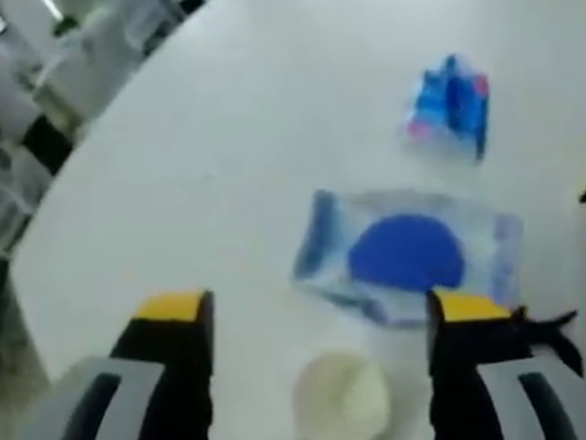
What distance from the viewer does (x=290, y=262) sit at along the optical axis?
33.8 cm

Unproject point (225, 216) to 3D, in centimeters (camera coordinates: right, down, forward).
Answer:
(-8.7, -0.3, 40.0)

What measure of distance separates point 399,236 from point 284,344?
0.510 feet

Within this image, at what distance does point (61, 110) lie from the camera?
7.407ft

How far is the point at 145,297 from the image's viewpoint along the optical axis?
389mm

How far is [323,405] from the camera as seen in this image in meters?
0.187

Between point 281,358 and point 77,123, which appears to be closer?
point 281,358

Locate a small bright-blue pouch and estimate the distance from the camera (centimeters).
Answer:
[449, 107], 30.5 centimeters

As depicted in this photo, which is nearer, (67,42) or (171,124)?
(171,124)

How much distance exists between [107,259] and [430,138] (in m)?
0.511

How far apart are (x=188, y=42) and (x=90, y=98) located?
223.9cm

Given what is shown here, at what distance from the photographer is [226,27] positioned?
27.26 inches

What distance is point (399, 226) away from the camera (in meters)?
0.294

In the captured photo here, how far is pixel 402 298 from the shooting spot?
0.881ft

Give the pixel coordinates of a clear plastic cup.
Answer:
(343, 400)

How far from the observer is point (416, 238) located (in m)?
0.283

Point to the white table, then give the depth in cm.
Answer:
(273, 83), 49.3 cm

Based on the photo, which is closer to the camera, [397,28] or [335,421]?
[335,421]

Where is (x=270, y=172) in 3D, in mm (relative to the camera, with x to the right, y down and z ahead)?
(-29, -62, 404)

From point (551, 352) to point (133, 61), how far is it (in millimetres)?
1810

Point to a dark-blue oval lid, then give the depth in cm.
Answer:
[408, 254], 27.9 cm
